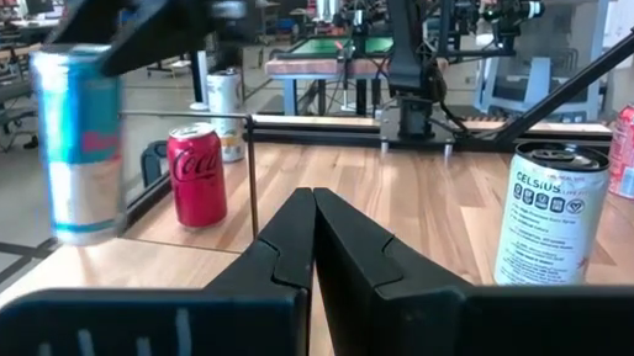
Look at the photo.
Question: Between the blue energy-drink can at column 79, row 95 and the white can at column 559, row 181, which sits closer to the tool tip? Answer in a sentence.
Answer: Of the blue energy-drink can at column 79, row 95 and the white can at column 559, row 181, the manipulator's fingertips sit nearer to the blue energy-drink can.

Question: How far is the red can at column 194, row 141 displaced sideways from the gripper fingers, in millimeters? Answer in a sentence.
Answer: The lateral shift required before the jaws line up with the red can at column 194, row 141 is 109 millimetres left.

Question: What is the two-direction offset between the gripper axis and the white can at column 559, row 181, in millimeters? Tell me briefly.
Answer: It's 170 millimetres right and 58 millimetres down.

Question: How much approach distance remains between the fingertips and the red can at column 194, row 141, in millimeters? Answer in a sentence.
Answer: Projected onto the approach axis, the distance from the fingertips to the red can at column 194, row 141 comes to 341 millimetres.

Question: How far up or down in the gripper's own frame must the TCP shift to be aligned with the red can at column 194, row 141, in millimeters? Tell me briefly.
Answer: Move 107 millimetres down.

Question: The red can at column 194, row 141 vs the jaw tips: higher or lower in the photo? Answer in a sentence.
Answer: The red can at column 194, row 141 is higher in the photo.

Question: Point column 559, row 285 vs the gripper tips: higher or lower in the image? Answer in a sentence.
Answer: Point column 559, row 285 is lower in the image.

